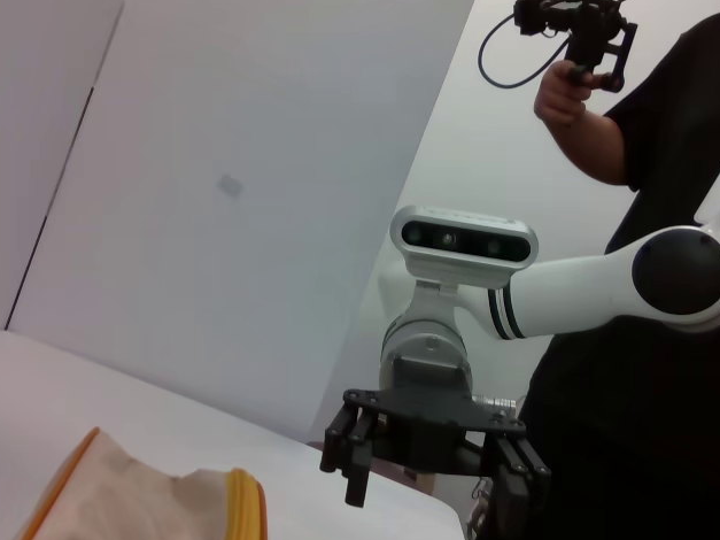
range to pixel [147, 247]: 0.899 m
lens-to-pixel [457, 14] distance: 0.880 m
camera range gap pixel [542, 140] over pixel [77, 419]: 1.621 m
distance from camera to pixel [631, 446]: 0.827 m
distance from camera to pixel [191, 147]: 0.895 m
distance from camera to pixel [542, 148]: 2.326 m
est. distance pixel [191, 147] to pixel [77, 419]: 0.368 m
